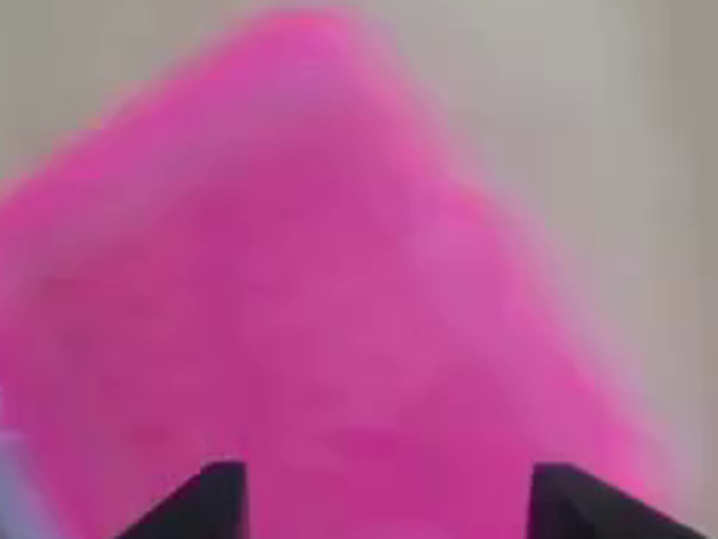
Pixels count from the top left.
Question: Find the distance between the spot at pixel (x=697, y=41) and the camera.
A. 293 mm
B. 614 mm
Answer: A.

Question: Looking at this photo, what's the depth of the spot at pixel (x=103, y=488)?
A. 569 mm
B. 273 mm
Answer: B.

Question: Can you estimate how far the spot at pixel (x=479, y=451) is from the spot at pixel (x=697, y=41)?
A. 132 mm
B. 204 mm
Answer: A.

